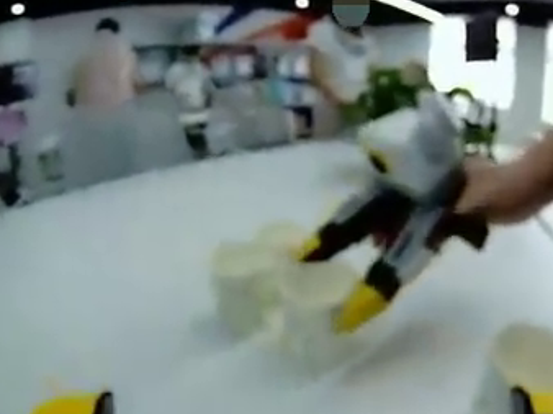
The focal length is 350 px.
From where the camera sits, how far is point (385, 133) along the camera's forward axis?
0.255m

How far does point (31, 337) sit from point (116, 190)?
0.645 m

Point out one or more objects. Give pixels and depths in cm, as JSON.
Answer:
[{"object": "single cup", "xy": [534, 357], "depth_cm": 16.9}, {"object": "white table", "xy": [156, 383], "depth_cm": 28.7}]

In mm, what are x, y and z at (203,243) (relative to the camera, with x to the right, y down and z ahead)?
(-123, 59, 576)

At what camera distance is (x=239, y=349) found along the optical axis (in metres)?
0.334

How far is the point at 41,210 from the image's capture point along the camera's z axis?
32.36 inches

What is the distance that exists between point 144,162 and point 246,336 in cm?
90.9

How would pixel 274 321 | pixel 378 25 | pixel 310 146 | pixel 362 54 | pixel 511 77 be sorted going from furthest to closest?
pixel 378 25, pixel 511 77, pixel 362 54, pixel 310 146, pixel 274 321

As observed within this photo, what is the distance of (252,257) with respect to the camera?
1.157ft

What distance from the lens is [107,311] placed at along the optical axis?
394mm

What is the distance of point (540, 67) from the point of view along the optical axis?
379.7 cm

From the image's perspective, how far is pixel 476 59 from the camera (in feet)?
6.136

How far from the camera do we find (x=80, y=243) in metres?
0.595

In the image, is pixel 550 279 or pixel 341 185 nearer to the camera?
pixel 550 279

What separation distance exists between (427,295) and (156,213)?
1.841 ft

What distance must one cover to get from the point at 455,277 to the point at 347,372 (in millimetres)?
243

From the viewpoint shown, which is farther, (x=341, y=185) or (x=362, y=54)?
(x=362, y=54)

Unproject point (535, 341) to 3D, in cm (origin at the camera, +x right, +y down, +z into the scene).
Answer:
(18.2, 9.0, 18.1)
